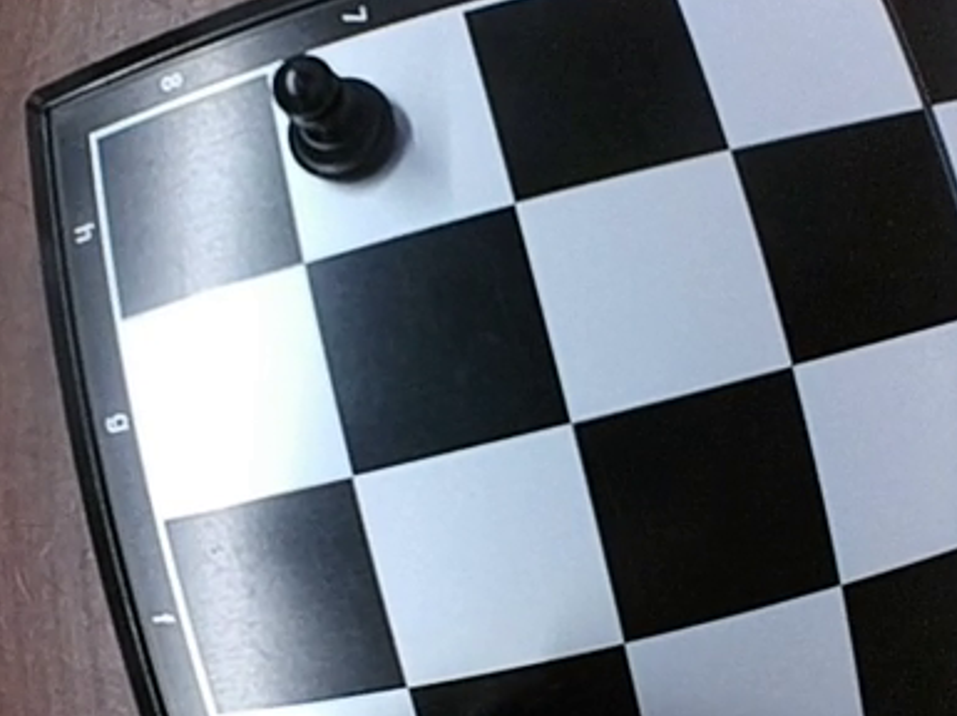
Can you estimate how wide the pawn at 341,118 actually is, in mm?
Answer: 14 mm.
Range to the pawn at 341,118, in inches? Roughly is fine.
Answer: 4 in.
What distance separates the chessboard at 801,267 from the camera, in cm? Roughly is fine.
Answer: 11 cm.
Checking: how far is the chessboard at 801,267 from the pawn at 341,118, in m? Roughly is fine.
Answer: 0.07 m.
